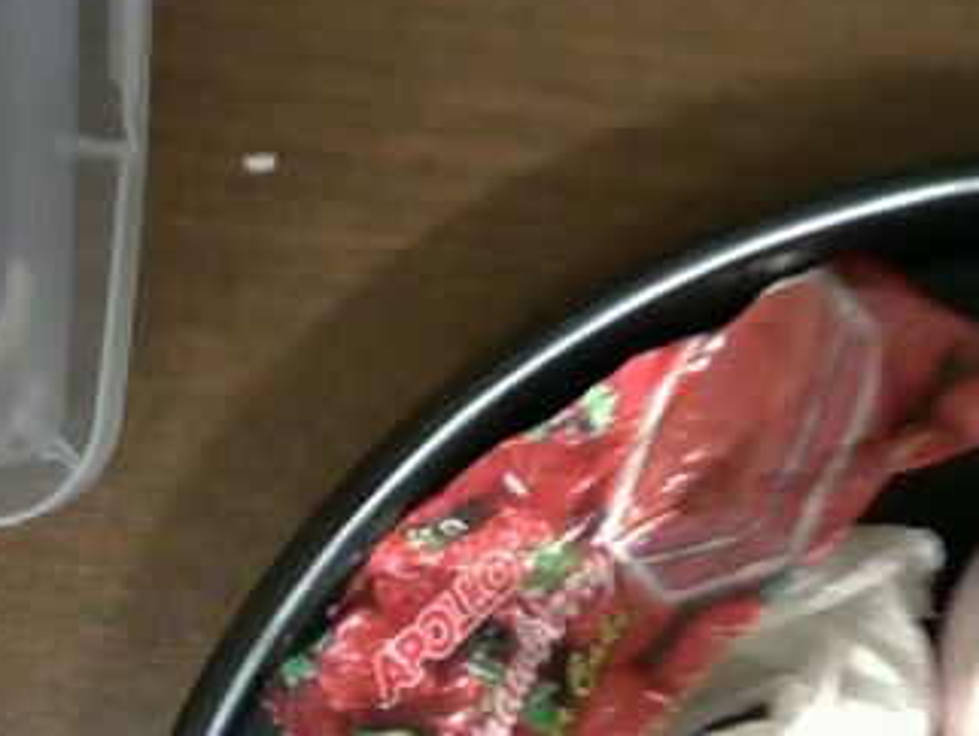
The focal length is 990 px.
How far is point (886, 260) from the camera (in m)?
0.18
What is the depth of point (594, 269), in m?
0.19
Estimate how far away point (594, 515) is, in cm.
17.4
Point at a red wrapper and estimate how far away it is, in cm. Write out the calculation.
Position in the image: (542, 612)
Edges: (541, 426), (734, 636)
Apparent span = √((734 − 541)² + (636 − 426)²) = 285 px
Physical span ≈ 4.9 cm
Depth = focal length × physical span / apparent span = 990 × 4.9 / 285 = 17.0 cm
